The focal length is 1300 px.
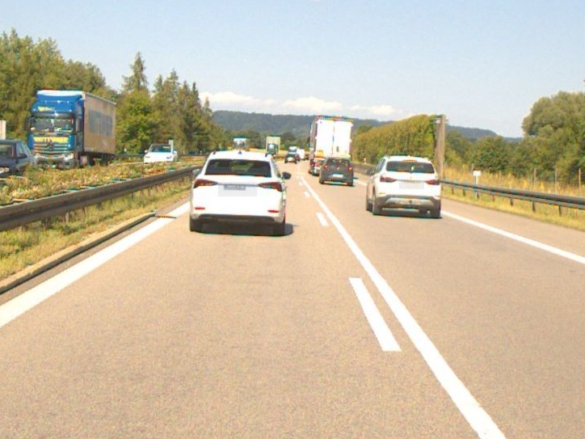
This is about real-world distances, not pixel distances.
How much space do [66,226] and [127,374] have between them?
1279 cm

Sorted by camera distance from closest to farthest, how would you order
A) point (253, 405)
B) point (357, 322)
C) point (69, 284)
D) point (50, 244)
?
1. point (253, 405)
2. point (357, 322)
3. point (69, 284)
4. point (50, 244)

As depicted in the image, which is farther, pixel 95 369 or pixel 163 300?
pixel 163 300

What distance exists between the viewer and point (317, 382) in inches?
342

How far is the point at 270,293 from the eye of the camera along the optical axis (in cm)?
1399

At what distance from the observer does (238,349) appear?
10.0 meters

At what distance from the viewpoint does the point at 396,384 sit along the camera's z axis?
8655mm

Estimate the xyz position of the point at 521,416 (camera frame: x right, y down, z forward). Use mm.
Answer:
(1342, 1102, 7734)

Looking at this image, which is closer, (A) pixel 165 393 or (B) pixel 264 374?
(A) pixel 165 393

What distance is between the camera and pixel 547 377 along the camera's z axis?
29.6ft

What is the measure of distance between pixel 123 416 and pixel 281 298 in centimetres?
611

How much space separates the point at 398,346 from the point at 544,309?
10.5 ft

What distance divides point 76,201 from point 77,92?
5050 centimetres

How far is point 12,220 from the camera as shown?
16.6 m

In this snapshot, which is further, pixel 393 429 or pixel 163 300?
pixel 163 300

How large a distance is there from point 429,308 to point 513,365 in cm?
344

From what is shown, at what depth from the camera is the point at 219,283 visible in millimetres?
14837

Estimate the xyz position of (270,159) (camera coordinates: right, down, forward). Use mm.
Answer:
(-379, -956, 21832)

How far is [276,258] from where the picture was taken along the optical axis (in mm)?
18474

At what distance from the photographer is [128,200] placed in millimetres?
30725

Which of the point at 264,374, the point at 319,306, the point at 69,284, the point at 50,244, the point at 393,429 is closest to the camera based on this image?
the point at 393,429

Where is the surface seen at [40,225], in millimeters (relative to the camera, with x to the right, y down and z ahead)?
(-4040, 101, 20962)

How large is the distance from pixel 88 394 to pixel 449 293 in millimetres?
6973
